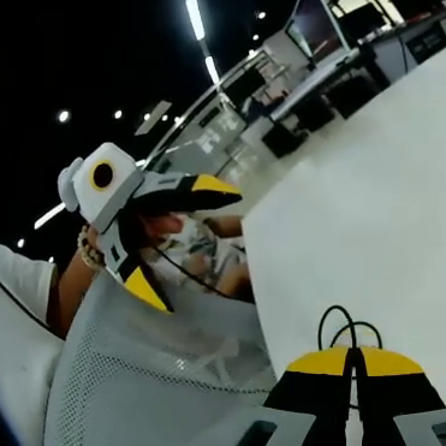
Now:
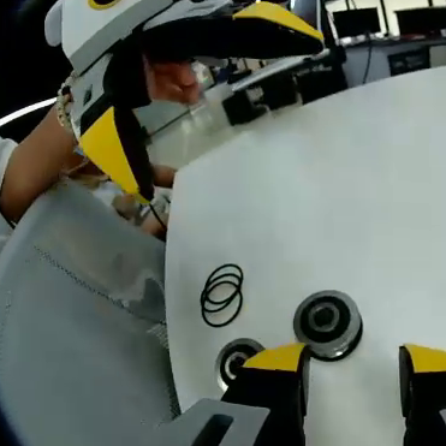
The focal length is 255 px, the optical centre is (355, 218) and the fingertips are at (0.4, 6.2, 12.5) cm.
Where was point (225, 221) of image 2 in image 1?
[303, 262]
